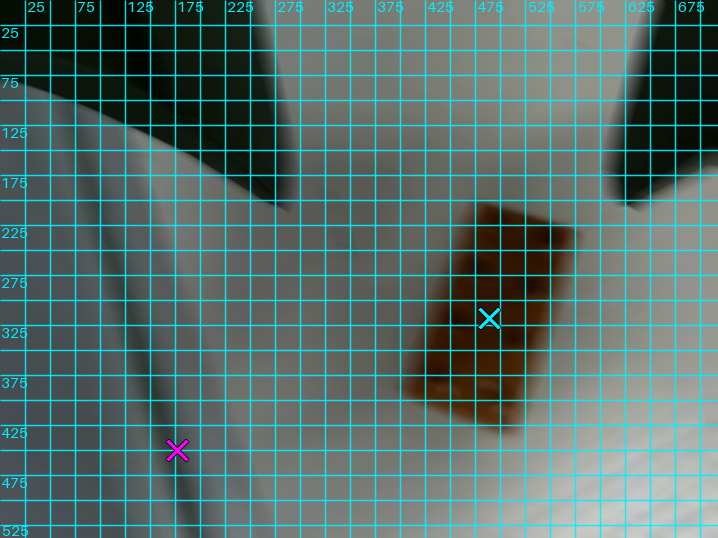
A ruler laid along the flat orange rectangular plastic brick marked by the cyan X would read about 2.5 in.
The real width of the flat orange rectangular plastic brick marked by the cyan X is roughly 1.2 in.
